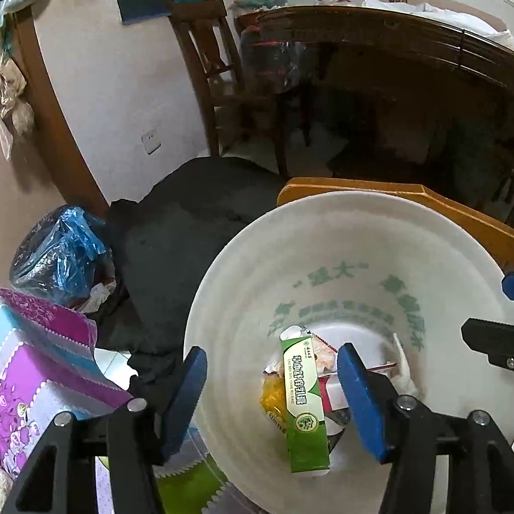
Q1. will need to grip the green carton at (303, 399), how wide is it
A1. roughly 3.5 cm

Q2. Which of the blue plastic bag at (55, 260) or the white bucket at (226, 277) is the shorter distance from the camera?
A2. the white bucket

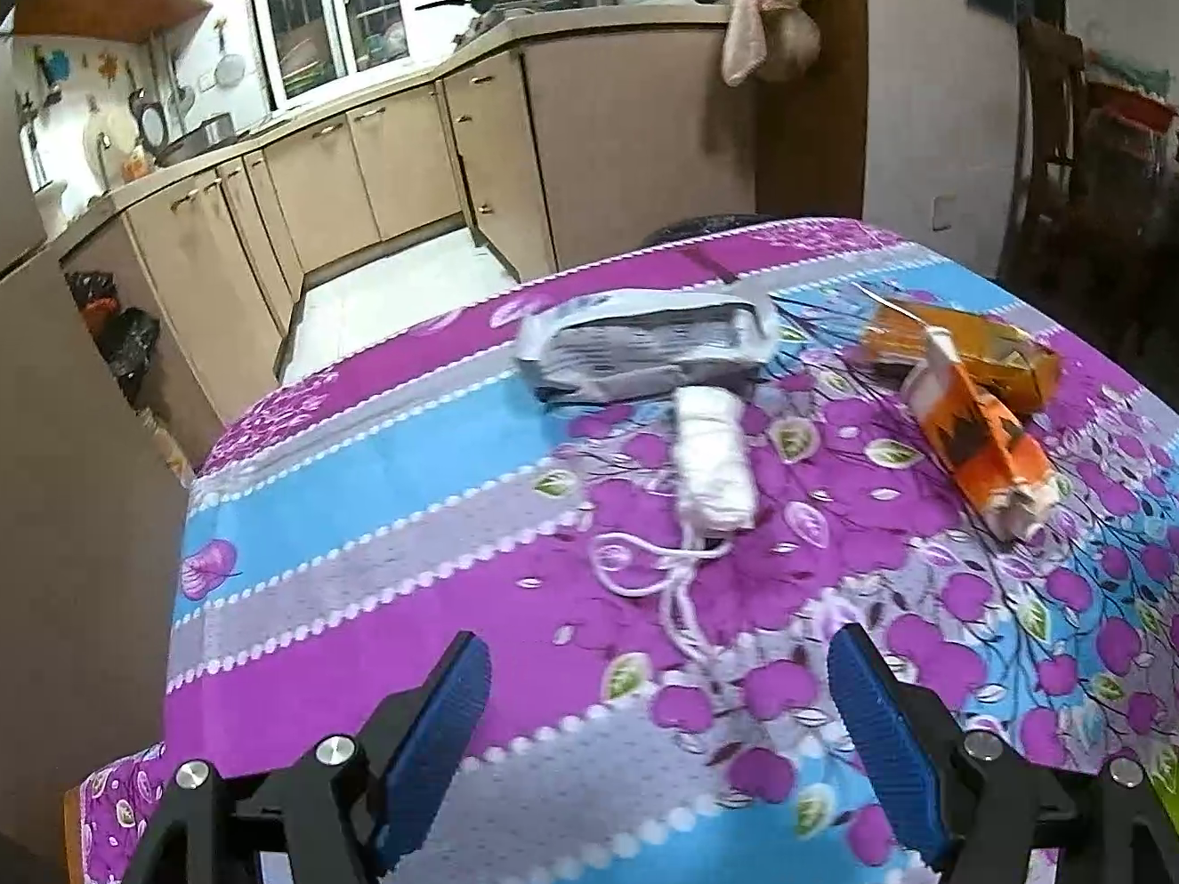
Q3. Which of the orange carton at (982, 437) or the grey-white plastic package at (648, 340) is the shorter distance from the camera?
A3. the orange carton

